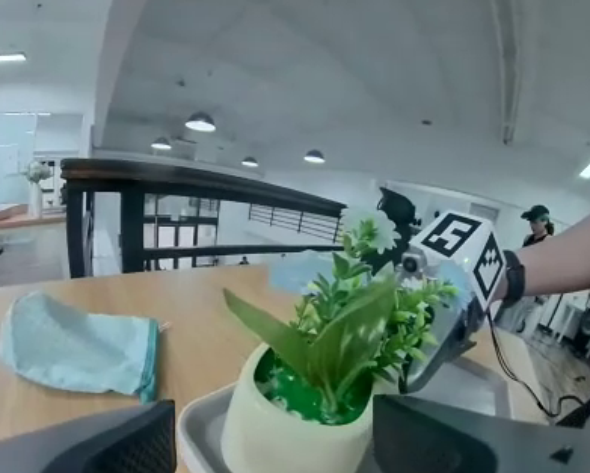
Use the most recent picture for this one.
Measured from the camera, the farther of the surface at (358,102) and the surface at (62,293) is the surface at (358,102).
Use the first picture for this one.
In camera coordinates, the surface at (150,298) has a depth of thirty-six centimetres.
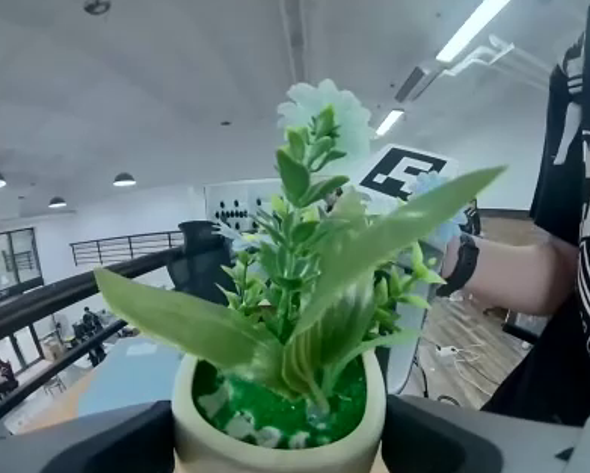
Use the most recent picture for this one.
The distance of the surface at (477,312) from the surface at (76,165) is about nine hundred twenty-six centimetres.
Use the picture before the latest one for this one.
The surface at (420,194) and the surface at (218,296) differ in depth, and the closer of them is the surface at (218,296).
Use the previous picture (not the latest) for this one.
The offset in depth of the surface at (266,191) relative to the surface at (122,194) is thirty-two centimetres.
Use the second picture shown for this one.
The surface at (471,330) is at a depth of two hundred thirteen centimetres.
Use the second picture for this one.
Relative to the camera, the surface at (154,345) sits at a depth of fifty-three centimetres.
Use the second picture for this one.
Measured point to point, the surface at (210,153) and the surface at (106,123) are two hundred sixty-three centimetres apart.
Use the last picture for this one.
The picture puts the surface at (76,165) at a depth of four hundred seventy-six centimetres.
